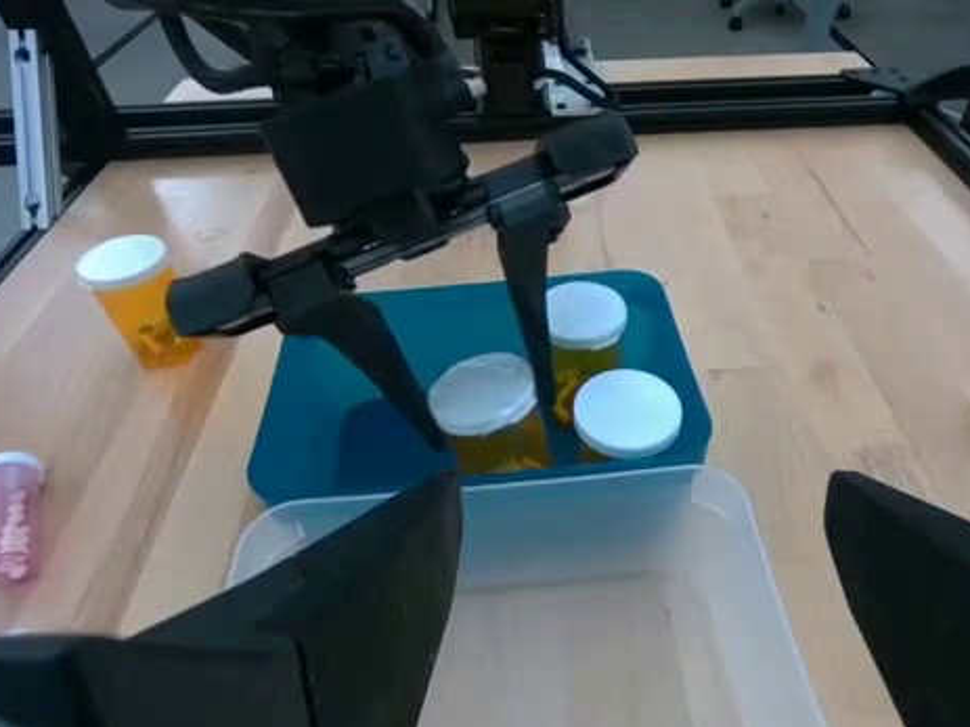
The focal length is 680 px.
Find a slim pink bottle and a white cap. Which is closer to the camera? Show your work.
Slim pink bottle: pixel (9, 472), depth ≈ 31.8 cm
White cap: pixel (627, 405), depth ≈ 28.0 cm
Depths: 28.0 < 31.8
Closer to the camera: white cap
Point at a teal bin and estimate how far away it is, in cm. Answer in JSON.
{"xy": [338, 447], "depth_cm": 35.3}
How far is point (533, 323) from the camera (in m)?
0.268
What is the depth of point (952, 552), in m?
0.076
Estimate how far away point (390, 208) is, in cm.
23.6
